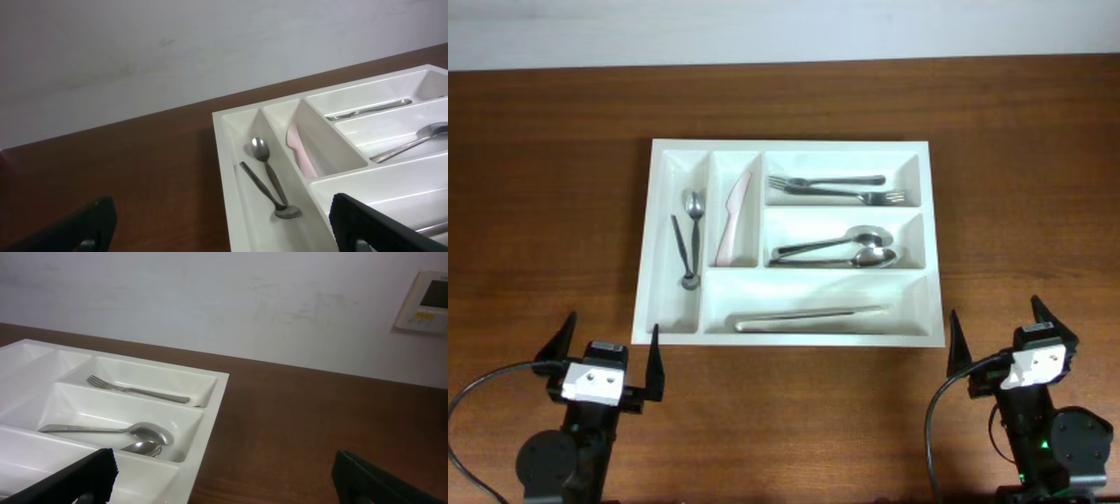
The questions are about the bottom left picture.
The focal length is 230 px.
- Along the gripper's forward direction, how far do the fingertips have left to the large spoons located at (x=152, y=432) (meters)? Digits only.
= 0.195
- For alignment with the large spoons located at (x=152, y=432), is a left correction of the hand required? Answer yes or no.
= yes
